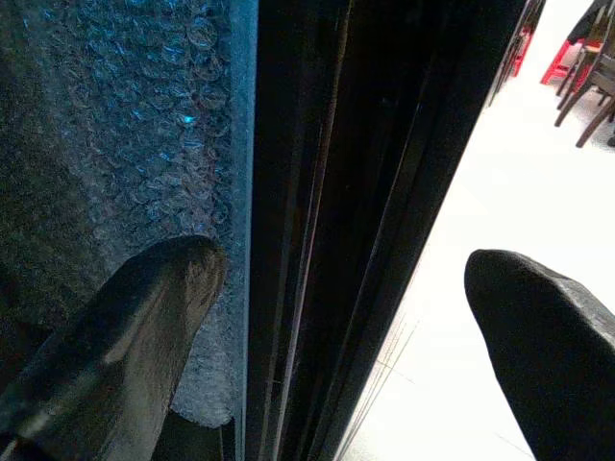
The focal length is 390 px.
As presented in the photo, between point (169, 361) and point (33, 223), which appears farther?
point (33, 223)

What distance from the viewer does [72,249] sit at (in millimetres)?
219

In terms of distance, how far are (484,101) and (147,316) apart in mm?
110

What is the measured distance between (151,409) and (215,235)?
0.271 feet

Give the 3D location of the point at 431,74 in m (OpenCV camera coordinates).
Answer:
(0.038, -0.046, 0.117)

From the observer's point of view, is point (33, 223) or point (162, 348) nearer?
point (162, 348)

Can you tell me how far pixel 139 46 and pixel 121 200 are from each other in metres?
0.059

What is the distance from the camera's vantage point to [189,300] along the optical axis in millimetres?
82

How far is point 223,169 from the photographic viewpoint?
12.5cm

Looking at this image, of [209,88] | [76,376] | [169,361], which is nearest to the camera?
[76,376]

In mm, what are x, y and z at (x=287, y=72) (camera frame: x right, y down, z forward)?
(-5, -40, 101)

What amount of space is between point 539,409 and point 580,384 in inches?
0.49

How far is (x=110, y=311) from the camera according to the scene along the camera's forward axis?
6.2 centimetres

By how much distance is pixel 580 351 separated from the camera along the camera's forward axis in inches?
2.55

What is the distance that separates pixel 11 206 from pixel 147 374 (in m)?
0.207

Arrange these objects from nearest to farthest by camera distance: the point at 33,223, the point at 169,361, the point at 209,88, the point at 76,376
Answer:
the point at 76,376, the point at 169,361, the point at 209,88, the point at 33,223

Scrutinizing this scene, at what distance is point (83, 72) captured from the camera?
0.400 feet

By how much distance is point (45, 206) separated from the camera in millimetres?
203

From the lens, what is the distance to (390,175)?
142 millimetres

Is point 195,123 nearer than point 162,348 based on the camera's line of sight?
No

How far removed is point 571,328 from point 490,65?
0.255 feet

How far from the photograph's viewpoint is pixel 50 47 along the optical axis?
0.123 meters

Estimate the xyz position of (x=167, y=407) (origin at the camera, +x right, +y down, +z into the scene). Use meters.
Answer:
(-0.027, 0.036, 0.075)
